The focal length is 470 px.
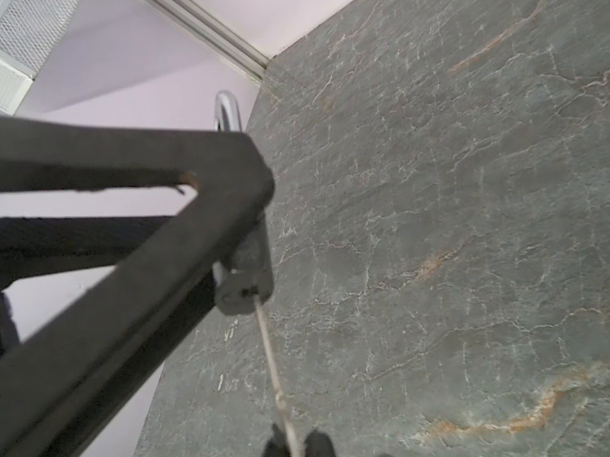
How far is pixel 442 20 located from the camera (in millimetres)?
438

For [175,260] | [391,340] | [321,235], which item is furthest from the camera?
[321,235]

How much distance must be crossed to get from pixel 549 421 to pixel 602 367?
36 millimetres

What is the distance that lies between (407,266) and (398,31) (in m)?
0.264

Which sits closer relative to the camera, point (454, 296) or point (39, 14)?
point (454, 296)

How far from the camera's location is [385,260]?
376mm

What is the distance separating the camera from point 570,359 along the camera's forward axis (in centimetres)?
24.5

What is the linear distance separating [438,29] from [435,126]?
109 millimetres

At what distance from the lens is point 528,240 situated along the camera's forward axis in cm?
28.5

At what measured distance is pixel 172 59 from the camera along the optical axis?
2.464ft

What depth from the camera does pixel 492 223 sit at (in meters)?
0.311

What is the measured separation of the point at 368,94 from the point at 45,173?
438mm

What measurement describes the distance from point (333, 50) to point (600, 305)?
0.451 metres

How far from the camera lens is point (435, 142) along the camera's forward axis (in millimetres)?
382

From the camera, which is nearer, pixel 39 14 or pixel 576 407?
pixel 576 407

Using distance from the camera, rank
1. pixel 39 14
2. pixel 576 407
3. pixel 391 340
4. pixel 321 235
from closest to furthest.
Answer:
pixel 576 407
pixel 391 340
pixel 321 235
pixel 39 14

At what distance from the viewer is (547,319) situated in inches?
10.25

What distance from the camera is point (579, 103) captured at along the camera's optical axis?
0.292m

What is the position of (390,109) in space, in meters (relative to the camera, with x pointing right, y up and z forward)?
(0.083, 0.109, 0.448)

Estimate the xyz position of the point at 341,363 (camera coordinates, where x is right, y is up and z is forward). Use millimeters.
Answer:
(28, -97, 371)

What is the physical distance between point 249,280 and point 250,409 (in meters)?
0.370

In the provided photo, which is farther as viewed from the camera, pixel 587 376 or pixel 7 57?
pixel 7 57

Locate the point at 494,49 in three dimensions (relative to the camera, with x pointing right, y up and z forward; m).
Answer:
(0.151, 0.134, 0.368)
